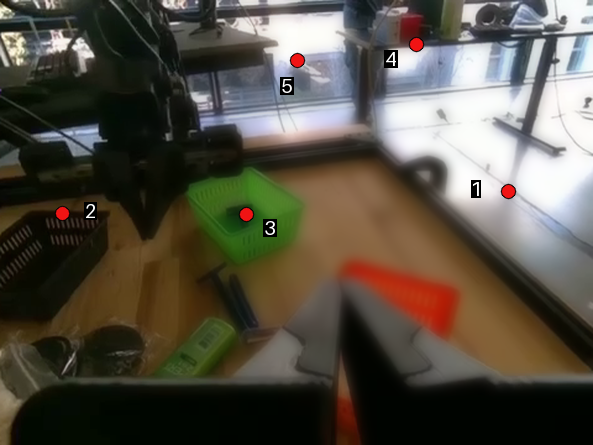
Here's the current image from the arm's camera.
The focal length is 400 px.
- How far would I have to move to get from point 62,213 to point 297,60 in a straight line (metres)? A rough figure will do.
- 3.2 m
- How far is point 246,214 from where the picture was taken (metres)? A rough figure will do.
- 0.6 m
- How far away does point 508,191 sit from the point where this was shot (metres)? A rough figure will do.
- 2.3 m
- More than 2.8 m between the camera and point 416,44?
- No
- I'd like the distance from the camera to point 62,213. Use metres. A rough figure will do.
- 0.5 m
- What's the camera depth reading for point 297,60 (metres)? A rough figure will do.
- 3.4 m
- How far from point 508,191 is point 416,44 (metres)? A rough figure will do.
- 1.0 m
